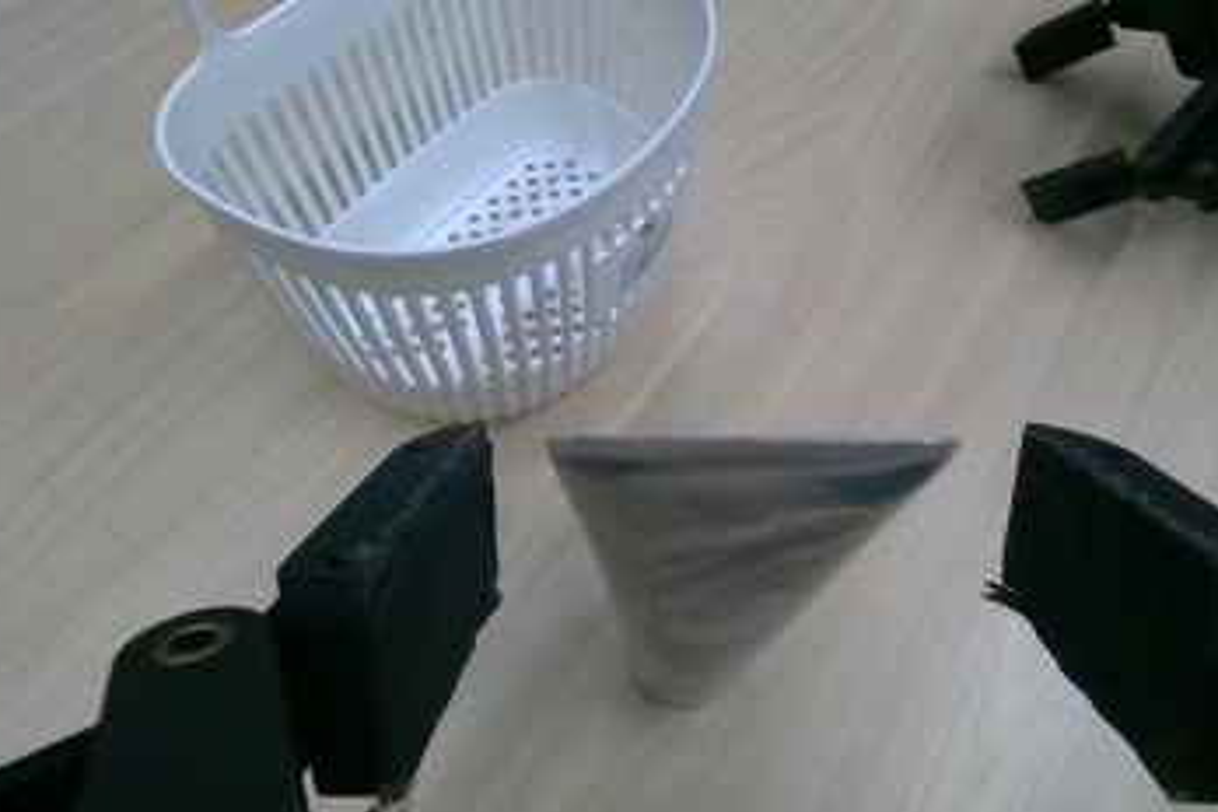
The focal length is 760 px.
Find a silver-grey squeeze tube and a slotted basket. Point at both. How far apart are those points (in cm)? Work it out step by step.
Silver-grey squeeze tube: pixel (726, 519), depth ≈ 12.4 cm
Slotted basket: pixel (432, 148), depth ≈ 28.7 cm
Offset across the image ≈ 15.7 cm
Depth offset = 28.7 - 12.4 = 16.3 cm
Total distance = sqrt(offset across the image^2 + depth offset^2) = sqrt(15.7^2 + 16.3^2) = 22.6 cm
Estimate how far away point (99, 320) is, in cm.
27.6
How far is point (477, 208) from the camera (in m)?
0.309
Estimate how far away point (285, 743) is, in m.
0.054
